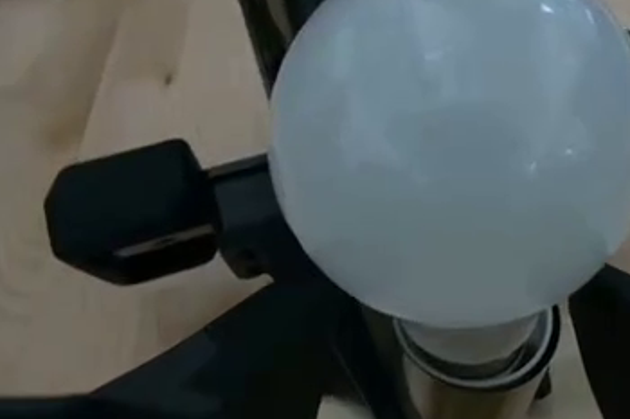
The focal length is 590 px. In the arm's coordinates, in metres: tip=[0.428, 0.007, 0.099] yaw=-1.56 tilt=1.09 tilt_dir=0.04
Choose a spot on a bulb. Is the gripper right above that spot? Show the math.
Bulb: at (463, 123)
Where the gripper would land: (445, 397)
Error right in the image ≈ 0.000 m
Error up in the image ≈ -0.008 m, ignoring height (the point only appears above the landing spot because of the viewpoint)
Image right, in the arm's axes = (cos(yaw), sin(yaw)) = (cos(-1.56), sin(-1.56)) = (0.011, -1.000)
Image up, in the arm's axes = (-sin(yaw), cos(yaw)) = (1.000, 0.011)
Move = error right × image right + error up × image up = 0.000 × (0.011, -1.000) + (-0.008) × (1.000, 0.011) = (-0.008, 0.000) m
Goal = tip + move = (0.428, 0.007) + (-0.008, 0.000) = (0.420, 0.007) m
Distance to move = √((-0.008)² + 0.000²) = 0.008 m
Lined up (within 0.02 m)? 0.008 < 0.02, so yes
